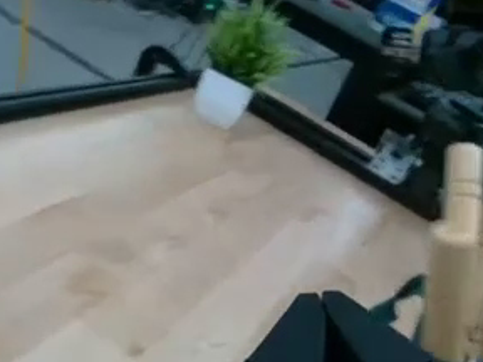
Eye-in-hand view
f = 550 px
est. distance the wooden handle at column 451, row 289 to the plant at column 250, row 54: 20.7 inches
the plant at column 250, row 54 width (real): 4.2 inches
deeper of the wooden handle at column 451, row 289 and the plant at column 250, row 54: the plant
